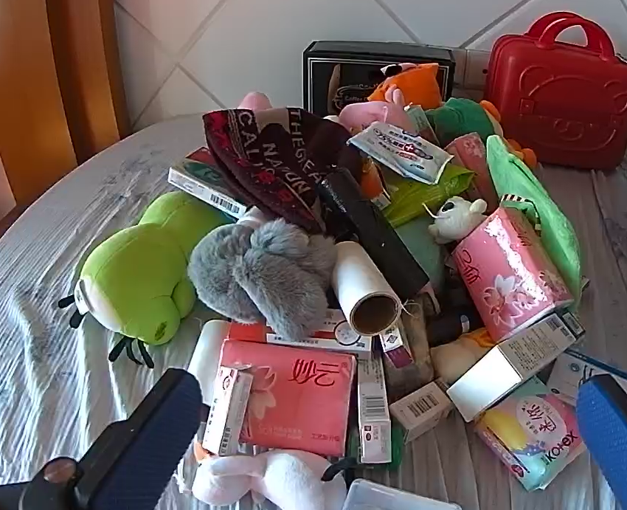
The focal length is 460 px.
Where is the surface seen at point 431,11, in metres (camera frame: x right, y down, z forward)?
(0.222, -0.488, 0.792)

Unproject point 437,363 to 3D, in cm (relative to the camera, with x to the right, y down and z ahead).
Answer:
(11.6, 10.4, 41.3)

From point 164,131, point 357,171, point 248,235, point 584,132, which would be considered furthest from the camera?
point 164,131

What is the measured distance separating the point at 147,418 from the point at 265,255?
31.2 centimetres

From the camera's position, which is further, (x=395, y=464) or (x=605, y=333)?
(x=605, y=333)

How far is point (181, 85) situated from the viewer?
98.7 centimetres

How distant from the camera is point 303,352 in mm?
384

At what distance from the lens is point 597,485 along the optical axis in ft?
1.043

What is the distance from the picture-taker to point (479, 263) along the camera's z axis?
1.447 ft

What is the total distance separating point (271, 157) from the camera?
1.741 ft

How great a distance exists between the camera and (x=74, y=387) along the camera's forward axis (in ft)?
1.449

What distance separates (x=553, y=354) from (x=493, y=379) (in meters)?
0.066

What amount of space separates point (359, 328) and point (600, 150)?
66.6 cm

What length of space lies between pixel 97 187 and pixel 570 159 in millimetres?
898

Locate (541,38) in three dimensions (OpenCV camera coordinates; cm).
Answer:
(39.0, -38.6, 65.9)

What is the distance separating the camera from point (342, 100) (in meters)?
0.809

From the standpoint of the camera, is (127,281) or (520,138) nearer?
(127,281)

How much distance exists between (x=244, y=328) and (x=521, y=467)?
0.280m

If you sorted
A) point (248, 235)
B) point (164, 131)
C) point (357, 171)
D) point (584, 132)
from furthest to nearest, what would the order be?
point (164, 131), point (584, 132), point (357, 171), point (248, 235)

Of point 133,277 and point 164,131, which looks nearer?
point 133,277

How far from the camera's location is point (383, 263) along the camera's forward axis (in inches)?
17.58

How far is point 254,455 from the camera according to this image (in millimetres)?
351

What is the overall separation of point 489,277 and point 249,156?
30.1cm
